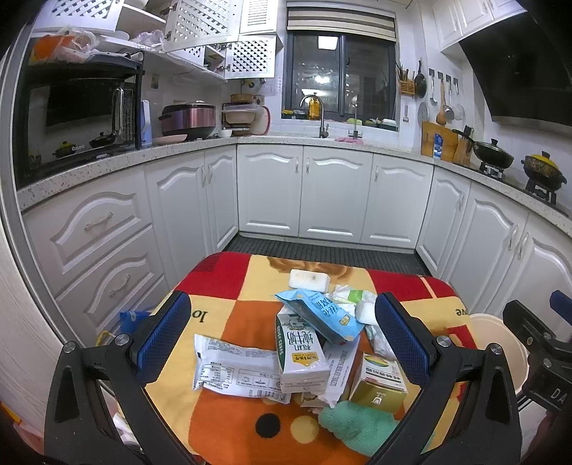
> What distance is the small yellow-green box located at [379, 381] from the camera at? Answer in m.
0.156 metres from the camera.
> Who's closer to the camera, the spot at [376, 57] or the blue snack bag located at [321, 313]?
It looks like the blue snack bag located at [321, 313] is nearer.
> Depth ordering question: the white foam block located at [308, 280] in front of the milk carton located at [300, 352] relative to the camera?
No
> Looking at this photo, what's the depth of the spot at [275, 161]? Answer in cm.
Roughly 140.7 centimetres from the viewpoint.
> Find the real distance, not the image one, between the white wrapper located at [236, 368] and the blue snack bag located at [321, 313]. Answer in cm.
Somewhere around 12.6 centimetres.
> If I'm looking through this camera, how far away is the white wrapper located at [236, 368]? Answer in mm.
Roughly 219 millimetres.
